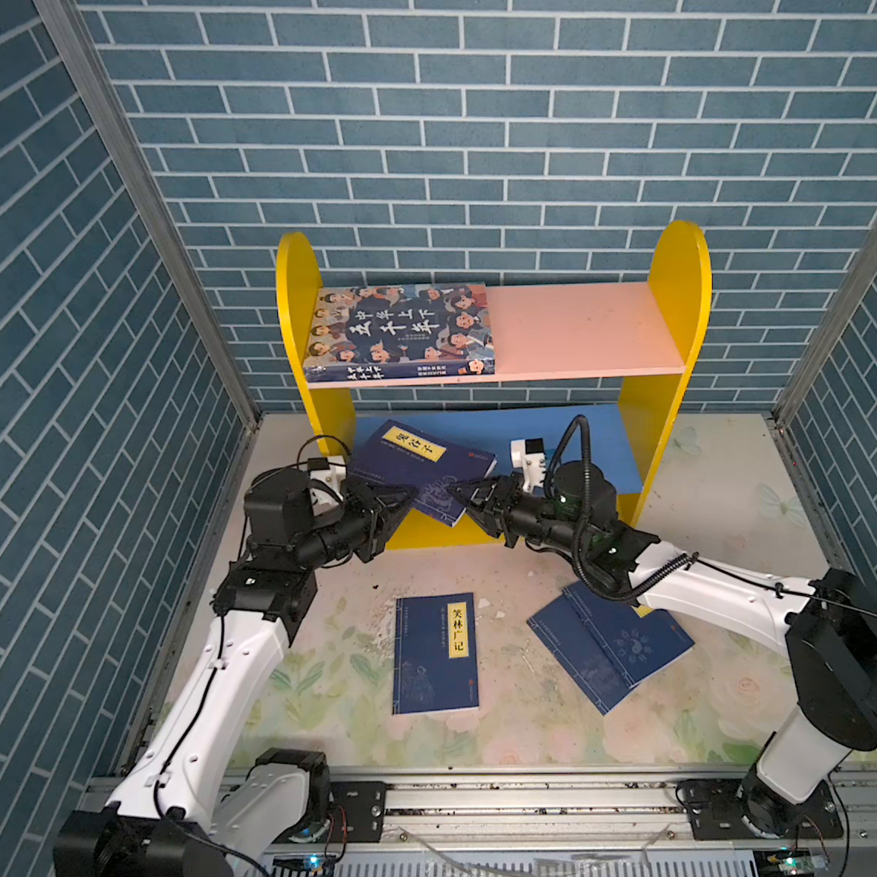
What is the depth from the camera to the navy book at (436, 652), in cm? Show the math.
Edge pixels: (436, 592), (436, 713)
Real size ≈ 19.0 cm
Apparent size = 713 − 592 = 121 px
Focal length ≈ 560 px
Distance = focal length × real size / apparent size = 560 × 19.0 / 121 = 87.9 cm
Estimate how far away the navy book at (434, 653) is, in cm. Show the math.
Edge pixels: (392, 653), (475, 653)
Real size ≈ 13.2 cm
Apparent size = 475 − 392 = 83 px
Distance = focal length × real size / apparent size = 560 × 13.2 / 83 = 89.1 cm
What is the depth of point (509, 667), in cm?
88.9
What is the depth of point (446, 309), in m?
0.769
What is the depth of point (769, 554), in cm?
102.9
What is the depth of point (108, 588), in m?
0.822
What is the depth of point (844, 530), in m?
1.072
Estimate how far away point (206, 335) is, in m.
1.089
